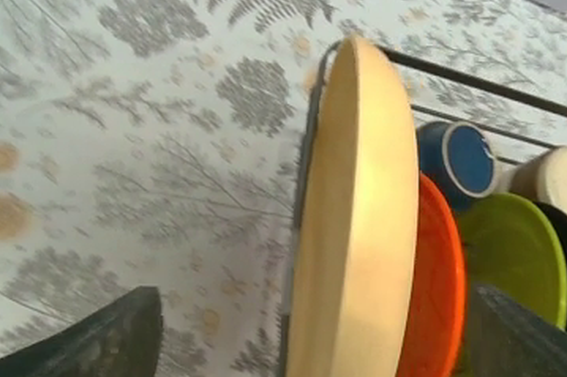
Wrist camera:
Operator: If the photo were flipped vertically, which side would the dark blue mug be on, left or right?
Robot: Right
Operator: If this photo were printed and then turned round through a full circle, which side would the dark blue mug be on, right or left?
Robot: Right
